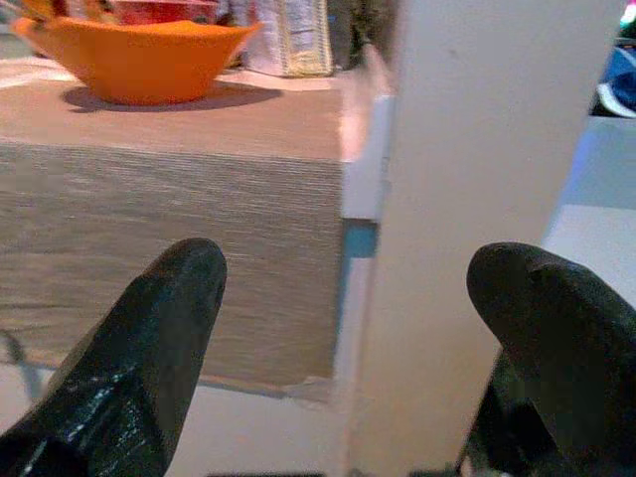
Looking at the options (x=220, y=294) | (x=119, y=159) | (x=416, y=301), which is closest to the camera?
(x=220, y=294)

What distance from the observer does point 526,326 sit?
0.080 m

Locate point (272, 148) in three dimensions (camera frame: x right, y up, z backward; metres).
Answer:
(-0.025, 0.049, -0.224)

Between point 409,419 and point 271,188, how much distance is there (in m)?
0.219

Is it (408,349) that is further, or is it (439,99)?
(408,349)

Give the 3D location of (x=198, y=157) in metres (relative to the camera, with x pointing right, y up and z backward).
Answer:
(-0.064, 0.042, -0.217)

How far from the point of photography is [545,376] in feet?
0.249

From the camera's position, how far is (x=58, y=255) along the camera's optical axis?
262 mm

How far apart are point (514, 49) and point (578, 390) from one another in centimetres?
16.3

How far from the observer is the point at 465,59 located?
0.183 metres

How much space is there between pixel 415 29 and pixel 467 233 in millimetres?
110

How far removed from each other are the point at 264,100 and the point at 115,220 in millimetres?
176

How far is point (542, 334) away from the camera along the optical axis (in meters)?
0.076

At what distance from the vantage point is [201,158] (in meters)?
0.217

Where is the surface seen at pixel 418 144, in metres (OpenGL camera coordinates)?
(0.052, 0.046, -0.204)

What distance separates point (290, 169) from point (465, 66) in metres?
0.097

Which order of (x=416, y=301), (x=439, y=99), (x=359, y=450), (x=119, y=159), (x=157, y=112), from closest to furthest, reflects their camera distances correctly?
(x=439, y=99), (x=119, y=159), (x=416, y=301), (x=157, y=112), (x=359, y=450)

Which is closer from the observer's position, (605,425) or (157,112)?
(605,425)

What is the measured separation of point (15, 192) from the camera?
0.239m

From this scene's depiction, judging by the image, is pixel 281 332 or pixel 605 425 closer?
pixel 605 425

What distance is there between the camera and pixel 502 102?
7.52 inches

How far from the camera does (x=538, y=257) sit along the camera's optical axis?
0.263 feet
